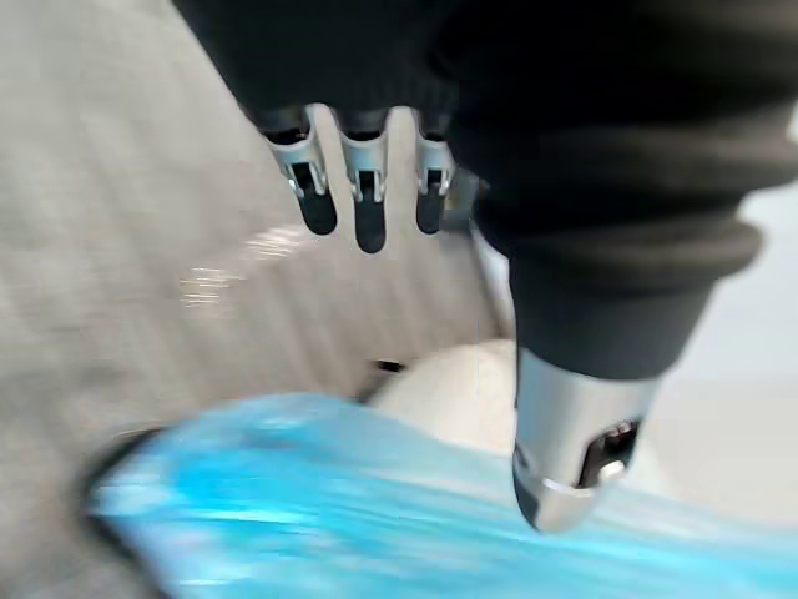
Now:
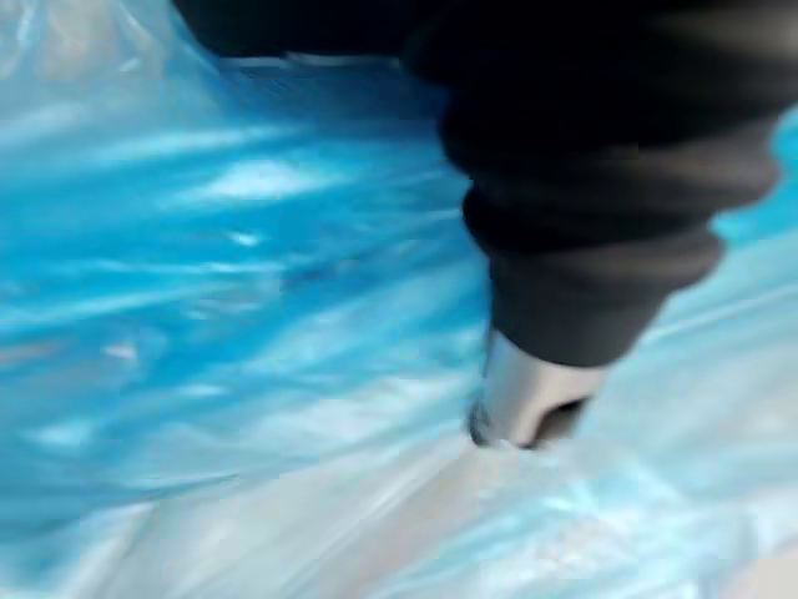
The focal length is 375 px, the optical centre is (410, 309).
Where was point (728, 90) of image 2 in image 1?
on the gripper
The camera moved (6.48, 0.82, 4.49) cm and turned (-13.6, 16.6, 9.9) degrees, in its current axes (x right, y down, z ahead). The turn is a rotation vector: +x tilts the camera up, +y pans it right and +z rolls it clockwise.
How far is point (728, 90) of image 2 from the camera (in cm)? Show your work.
Same point in image 1: it moves with the camera, so can't triangulate
Depth ≈ 10.2 cm
